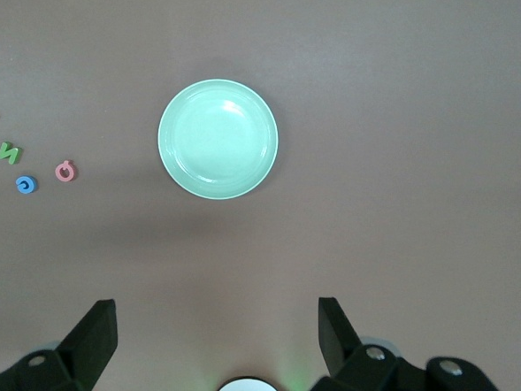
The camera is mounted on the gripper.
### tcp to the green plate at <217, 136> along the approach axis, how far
The approach depth from the fingertips to the green plate at <217, 136> is about 43.3 cm.

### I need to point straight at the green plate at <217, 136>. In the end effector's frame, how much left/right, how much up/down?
The in-plane displacement from the gripper axis to the green plate at <217, 136> amounts to 2.4 cm to the left and 8.4 cm up.

